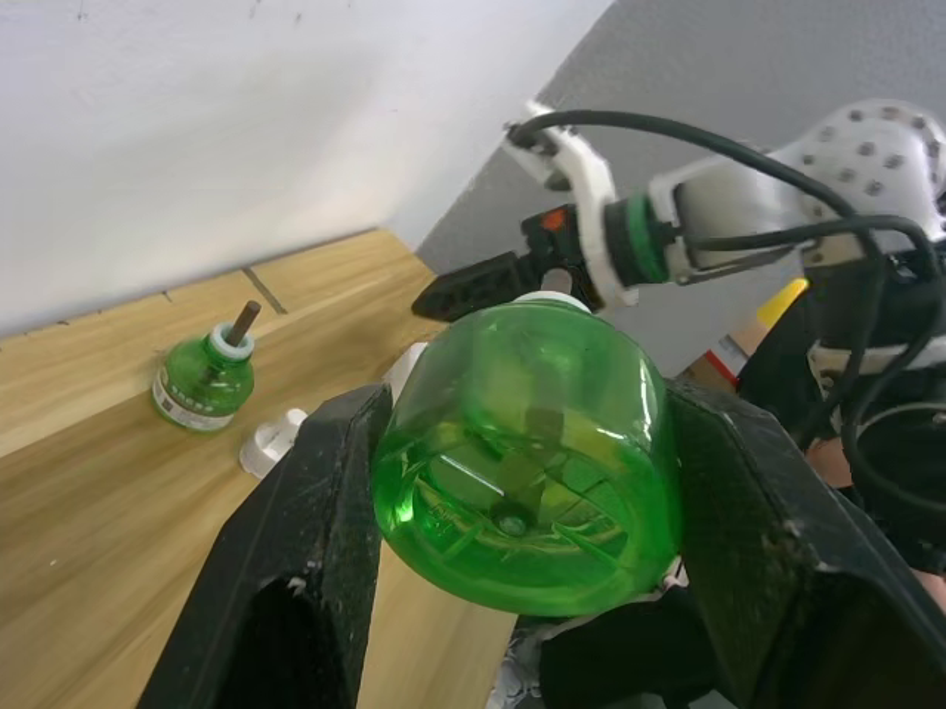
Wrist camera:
Input: the depth at the translucent green liquid bottle? Give it in centimetres.
Output: The camera is 7.8 cm from the translucent green liquid bottle.
Input: Edge to edge, how wide is the translucent green liquid bottle? Give it in centimetres.
Output: Somewhere near 4.3 cm.
